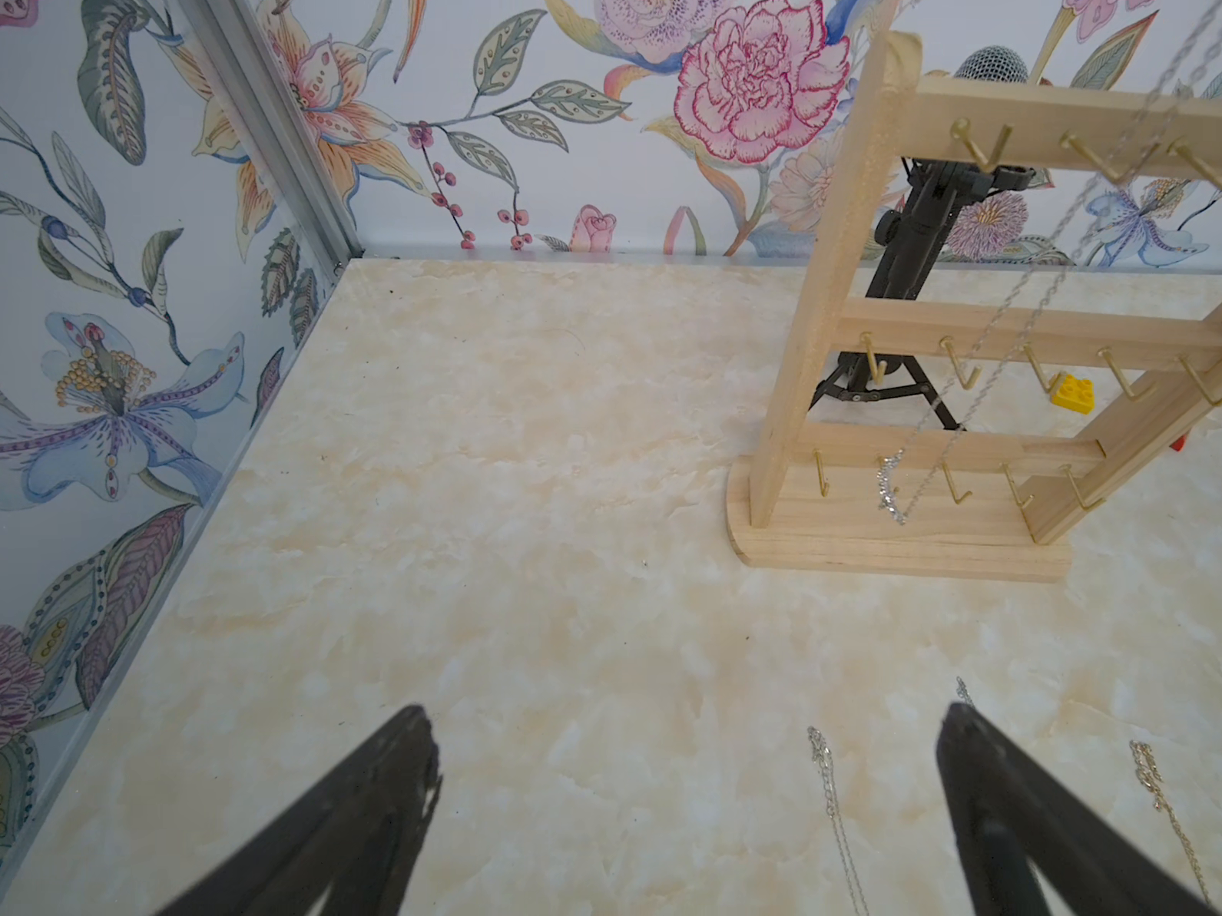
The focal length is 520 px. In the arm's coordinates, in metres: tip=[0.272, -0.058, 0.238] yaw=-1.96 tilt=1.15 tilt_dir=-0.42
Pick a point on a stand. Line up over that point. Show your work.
Stand: at (836, 273)
Going straight down, the gripper lands at: (662, 836)
Error right in the image ≈ 0.067 m
Error up in the image ≈ 0.172 m
Image right, in the arm's axes = (cos(yaw), sin(yaw)) = (cos(-1.96), sin(-1.96)) = (-0.379, -0.925)
Image up, in the arm's axes = (-sin(yaw), cos(yaw)) = (0.925, -0.379)
Move = error right · image right + error up · image up = 0.067 · (-0.379, -0.925) + 0.172 · (0.925, -0.379) = (0.134, -0.127) m
Target = tip + move = (0.272, -0.058) + (0.134, -0.127) = (0.406, -0.185) m
Length of the move = √(0.134² + (-0.127)²) = 0.185 m
Lined up before the move (within 0.02 m)? 0.185 ≥ 0.02, so no
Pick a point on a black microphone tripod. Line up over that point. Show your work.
Black microphone tripod: at (908, 258)
Going straight down, the gripper lands at: (662, 836)
Error right in the image ≈ 0.154 m
Error up in the image ≈ 0.285 m
Image right, in the arm's axes = (cos(yaw), sin(yaw)) = (cos(-1.96), sin(-1.96)) = (-0.379, -0.925)
Image up, in the arm's axes = (-sin(yaw), cos(yaw)) = (0.925, -0.379)
Move = error right · image right + error up · image up = 0.154 · (-0.379, -0.925) + 0.285 · (0.925, -0.379) = (0.205, -0.250) m
Target = tip + move = (0.272, -0.058) + (0.205, -0.250) = (0.477, -0.308) m
Length of the move = √(0.205² + (-0.250)²) = 0.323 m
Lined up before the move (within 0.02 m)? 0.323 ≥ 0.02, so no
